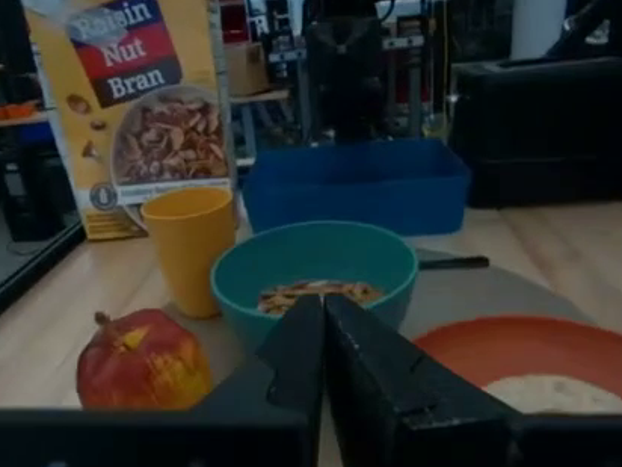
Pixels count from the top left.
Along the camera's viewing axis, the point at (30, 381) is 0.371 metres out.
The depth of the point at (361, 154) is 0.697 metres.
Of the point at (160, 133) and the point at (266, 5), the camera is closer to the point at (160, 133).
